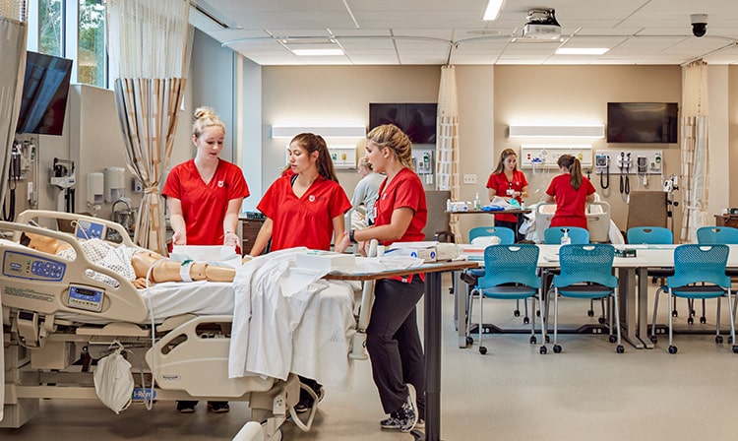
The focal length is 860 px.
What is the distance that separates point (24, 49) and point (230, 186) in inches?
53.5

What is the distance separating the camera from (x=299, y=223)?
175 inches

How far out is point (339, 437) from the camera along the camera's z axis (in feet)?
14.0

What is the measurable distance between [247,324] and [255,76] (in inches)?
339

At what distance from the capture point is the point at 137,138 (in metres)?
6.40

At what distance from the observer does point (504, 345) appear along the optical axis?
6.63m

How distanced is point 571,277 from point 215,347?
10.9 feet

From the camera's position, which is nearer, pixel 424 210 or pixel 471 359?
pixel 424 210

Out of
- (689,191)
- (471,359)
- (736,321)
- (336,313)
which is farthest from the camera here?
(689,191)

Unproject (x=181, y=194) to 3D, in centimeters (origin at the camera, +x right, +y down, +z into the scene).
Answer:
(-105, -15, 481)

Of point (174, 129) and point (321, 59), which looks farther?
point (321, 59)

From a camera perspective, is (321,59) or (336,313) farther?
(321,59)

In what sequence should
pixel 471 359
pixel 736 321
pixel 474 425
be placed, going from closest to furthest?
pixel 474 425 → pixel 471 359 → pixel 736 321

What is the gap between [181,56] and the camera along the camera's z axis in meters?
6.49

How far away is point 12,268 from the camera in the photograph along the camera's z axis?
155 inches

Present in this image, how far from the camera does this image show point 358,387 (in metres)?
5.29

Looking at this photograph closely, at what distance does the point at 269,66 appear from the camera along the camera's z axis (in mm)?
12086

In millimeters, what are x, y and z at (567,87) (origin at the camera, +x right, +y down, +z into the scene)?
(2759, -1855, 11984)

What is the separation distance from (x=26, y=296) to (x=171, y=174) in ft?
3.87

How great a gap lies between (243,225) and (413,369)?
5984 mm

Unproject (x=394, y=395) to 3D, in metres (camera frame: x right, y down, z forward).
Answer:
(0.12, 0.85, 4.17)

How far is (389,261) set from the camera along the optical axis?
3775 mm

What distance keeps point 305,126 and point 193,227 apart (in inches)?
290
